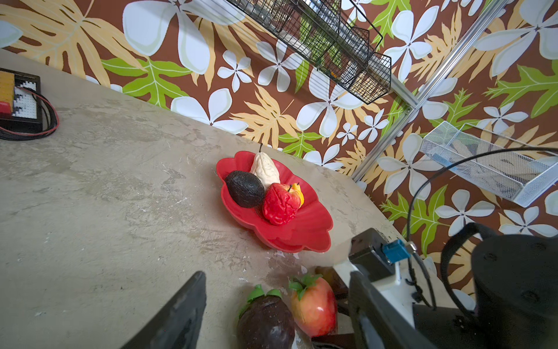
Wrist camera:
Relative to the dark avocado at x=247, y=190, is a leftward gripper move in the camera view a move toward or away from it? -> toward
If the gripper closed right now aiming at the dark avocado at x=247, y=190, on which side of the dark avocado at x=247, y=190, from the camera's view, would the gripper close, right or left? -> right
